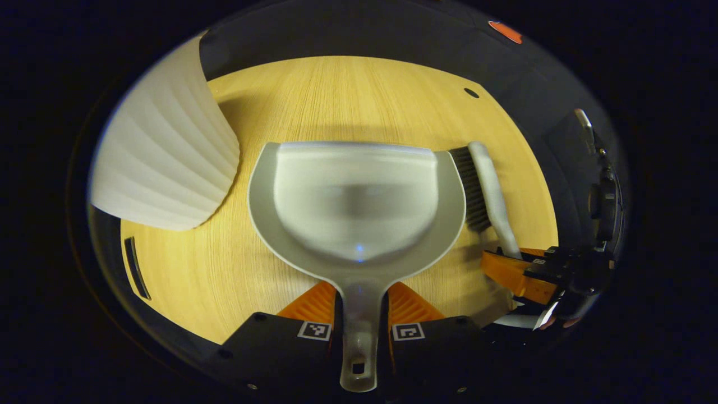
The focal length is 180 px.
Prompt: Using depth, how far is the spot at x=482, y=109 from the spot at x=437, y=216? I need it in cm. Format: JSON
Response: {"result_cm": 36.1}

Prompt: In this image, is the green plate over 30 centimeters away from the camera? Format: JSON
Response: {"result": null}

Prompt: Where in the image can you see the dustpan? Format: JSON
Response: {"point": [356, 202]}

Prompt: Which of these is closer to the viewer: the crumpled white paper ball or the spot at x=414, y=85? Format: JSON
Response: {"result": null}

